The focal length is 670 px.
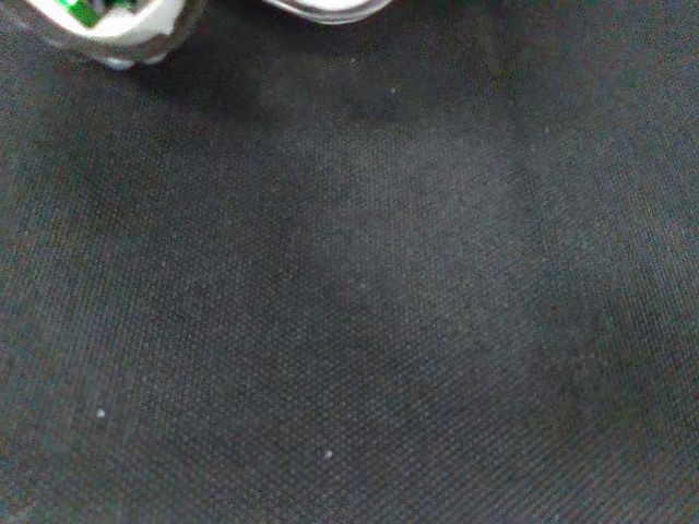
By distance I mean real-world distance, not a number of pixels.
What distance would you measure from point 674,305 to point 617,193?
2.1cm

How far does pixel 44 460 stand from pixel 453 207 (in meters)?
0.066

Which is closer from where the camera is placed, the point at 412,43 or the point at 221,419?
the point at 221,419

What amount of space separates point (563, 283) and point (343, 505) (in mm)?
46

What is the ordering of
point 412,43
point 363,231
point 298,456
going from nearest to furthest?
point 298,456, point 363,231, point 412,43

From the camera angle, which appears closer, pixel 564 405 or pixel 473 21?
pixel 564 405

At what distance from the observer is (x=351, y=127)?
0.113 m

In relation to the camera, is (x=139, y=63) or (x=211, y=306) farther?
(x=139, y=63)

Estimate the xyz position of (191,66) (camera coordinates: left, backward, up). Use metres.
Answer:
(0.028, -0.118, 0.035)

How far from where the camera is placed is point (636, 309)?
97mm

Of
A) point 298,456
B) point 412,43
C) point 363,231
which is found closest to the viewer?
point 298,456

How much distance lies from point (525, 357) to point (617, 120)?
54 millimetres

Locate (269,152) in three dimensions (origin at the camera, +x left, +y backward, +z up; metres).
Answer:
(0.014, -0.108, 0.018)

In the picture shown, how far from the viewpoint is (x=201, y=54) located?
120mm

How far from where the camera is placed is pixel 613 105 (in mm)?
123

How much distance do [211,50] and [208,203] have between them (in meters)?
0.036

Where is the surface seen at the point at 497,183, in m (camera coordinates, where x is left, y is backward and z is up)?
(-0.024, -0.109, 0.013)

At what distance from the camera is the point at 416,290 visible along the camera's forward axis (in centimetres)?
9.6

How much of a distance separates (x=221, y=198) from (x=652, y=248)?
6.7 cm

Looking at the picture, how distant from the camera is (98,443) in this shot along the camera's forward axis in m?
0.079

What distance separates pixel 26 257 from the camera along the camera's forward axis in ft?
0.305

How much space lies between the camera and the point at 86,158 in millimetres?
104

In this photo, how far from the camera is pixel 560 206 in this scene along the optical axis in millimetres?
108
